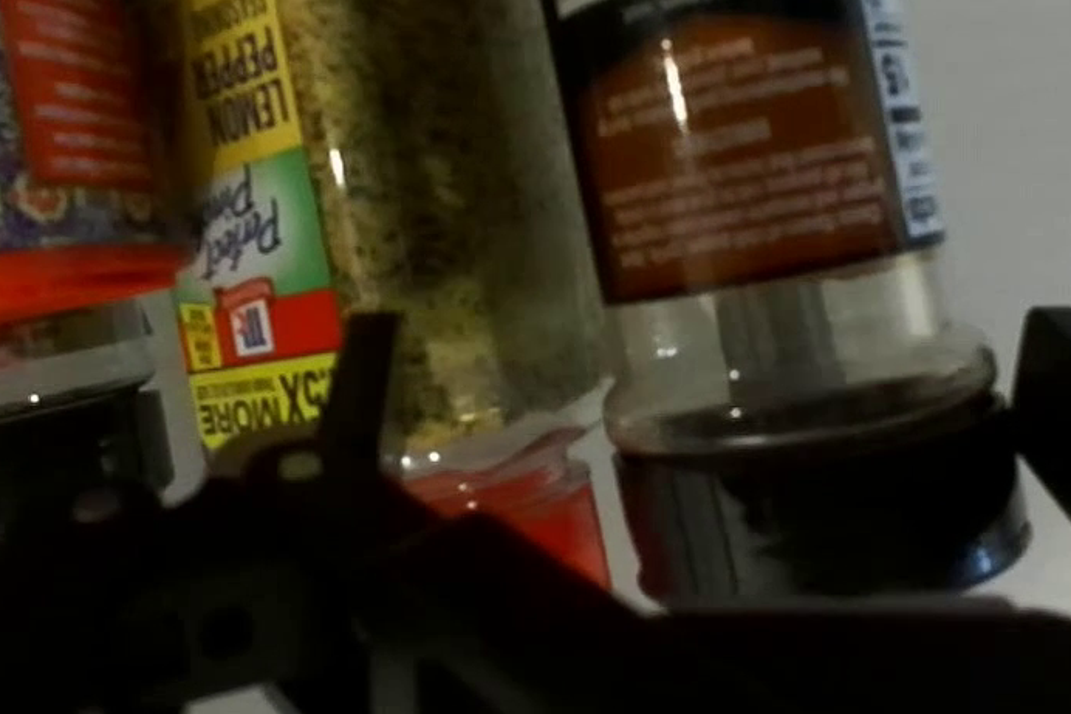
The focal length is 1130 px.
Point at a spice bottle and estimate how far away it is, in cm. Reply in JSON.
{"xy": [799, 366], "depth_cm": 14.0}
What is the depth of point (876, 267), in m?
0.142
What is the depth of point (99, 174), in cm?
16.4
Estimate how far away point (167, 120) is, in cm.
18.4
